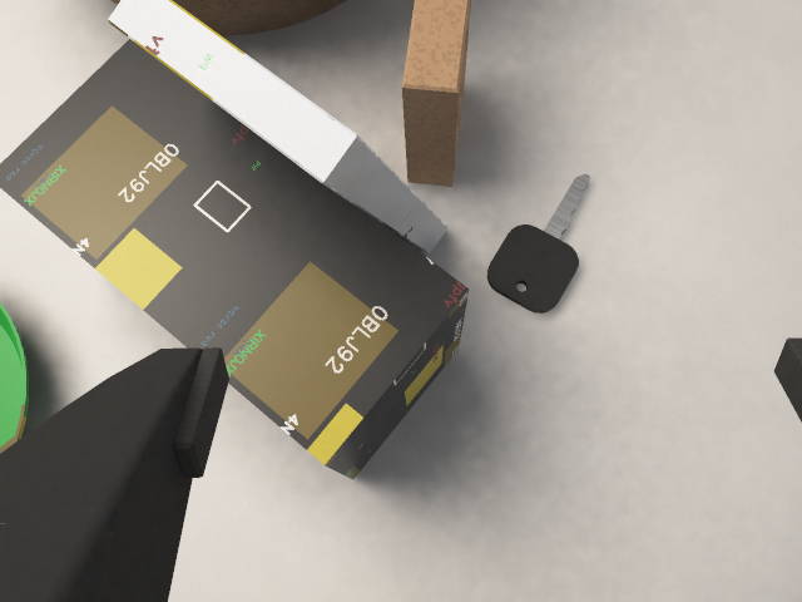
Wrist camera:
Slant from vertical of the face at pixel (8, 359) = 90 deg
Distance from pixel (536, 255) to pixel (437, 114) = 2.5 in
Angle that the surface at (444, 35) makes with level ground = 0 deg
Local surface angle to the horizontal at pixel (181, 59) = 17 deg
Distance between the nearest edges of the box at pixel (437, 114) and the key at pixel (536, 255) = 1.1 in
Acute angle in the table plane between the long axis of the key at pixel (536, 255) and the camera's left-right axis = 58 deg
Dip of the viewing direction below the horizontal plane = 74 deg
